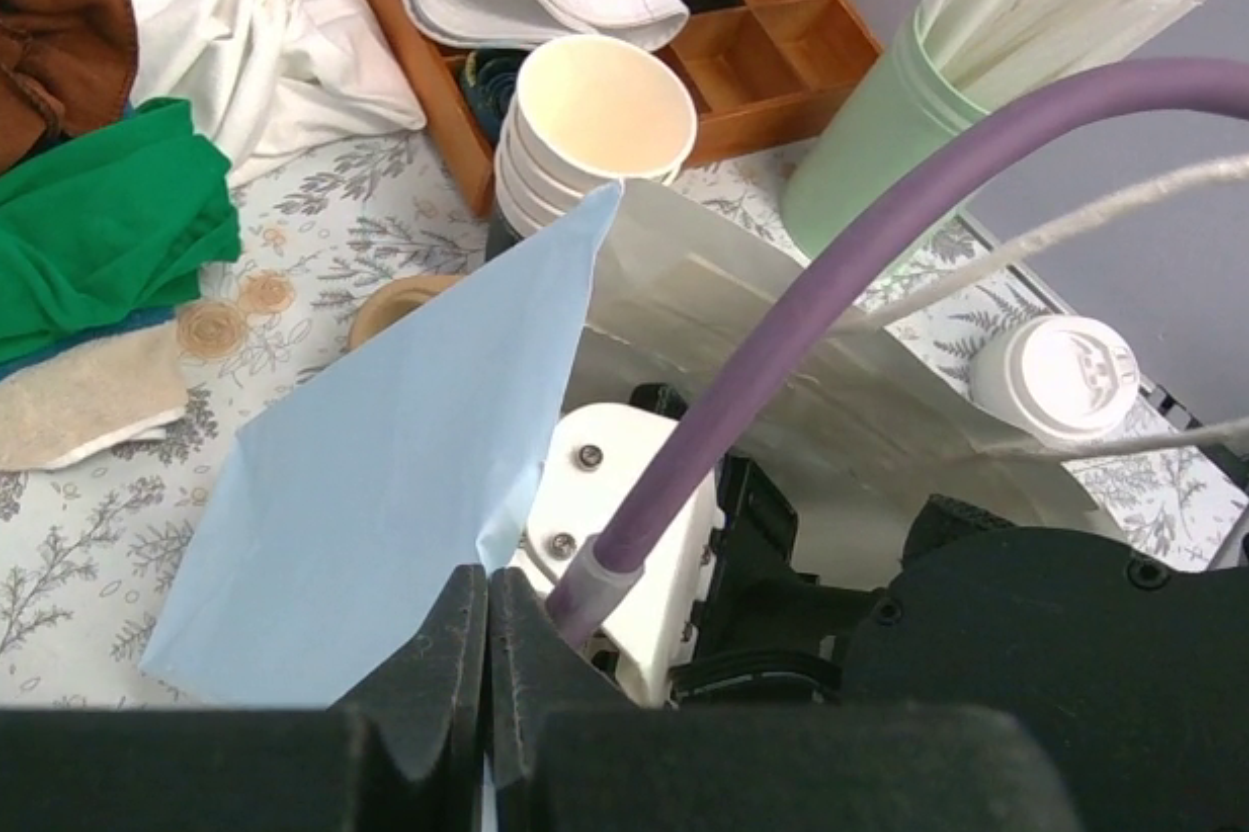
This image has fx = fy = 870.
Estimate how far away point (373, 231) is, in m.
0.548
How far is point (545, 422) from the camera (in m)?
0.155
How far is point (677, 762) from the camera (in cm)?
3.3
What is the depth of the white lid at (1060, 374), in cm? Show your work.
True size ≈ 9.4 cm
Edges: (994, 340), (1129, 410)
Apparent size = √((1129 - 994)² + (410 - 340)²) = 152 px
Distance from the camera = focal length × true size / apparent size = 870 × 9.4 / 152 = 53.8 cm
